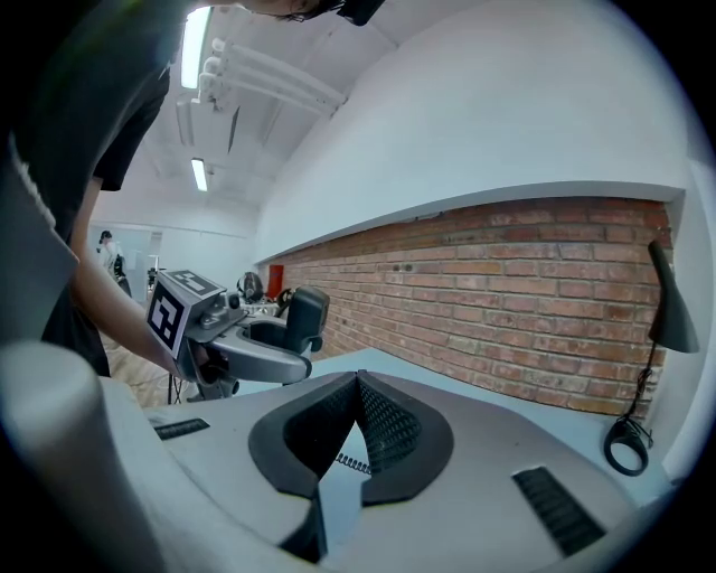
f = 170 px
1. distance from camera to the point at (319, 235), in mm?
1159 mm.
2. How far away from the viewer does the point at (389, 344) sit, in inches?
32.5 in.
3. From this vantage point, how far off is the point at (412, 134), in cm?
57.9 cm.
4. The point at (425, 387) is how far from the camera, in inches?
3.2 in.
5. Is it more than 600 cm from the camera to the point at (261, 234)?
No.
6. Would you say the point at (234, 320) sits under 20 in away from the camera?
Yes.
